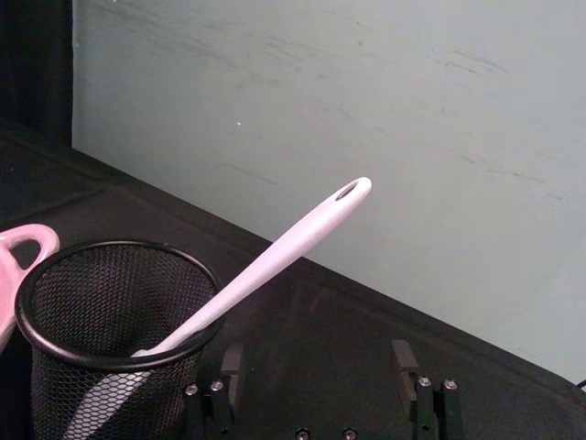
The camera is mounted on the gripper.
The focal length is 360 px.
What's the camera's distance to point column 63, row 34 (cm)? Approximately 73.2 centimetres.
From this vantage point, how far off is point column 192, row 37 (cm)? That's 70.0 centimetres.
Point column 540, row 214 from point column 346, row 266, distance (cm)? Approximately 36.8 centimetres.
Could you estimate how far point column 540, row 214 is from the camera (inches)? Looks like 24.6 inches.
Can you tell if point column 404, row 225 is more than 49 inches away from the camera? no
